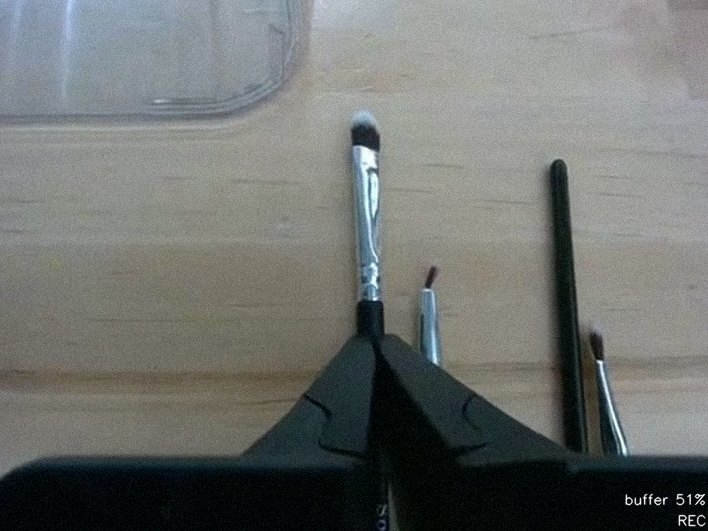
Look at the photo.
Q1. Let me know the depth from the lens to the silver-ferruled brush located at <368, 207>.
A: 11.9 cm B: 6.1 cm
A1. A

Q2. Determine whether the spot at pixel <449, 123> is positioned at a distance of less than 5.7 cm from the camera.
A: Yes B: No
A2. B

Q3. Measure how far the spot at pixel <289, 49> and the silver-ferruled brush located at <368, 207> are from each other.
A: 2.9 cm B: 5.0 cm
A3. B

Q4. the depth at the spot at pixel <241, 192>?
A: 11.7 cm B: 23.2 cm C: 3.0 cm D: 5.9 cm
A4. A

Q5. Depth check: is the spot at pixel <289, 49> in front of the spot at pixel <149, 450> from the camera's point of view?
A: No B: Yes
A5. A

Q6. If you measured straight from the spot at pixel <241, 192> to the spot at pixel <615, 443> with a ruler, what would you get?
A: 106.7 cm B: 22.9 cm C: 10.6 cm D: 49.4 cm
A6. C

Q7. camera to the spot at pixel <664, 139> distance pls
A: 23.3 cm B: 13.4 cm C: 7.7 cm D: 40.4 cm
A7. B

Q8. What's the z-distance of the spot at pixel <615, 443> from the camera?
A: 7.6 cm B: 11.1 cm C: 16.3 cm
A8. B

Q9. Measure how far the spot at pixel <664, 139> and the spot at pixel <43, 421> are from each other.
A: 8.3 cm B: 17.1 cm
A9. B

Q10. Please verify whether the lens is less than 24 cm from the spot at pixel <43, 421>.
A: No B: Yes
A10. B

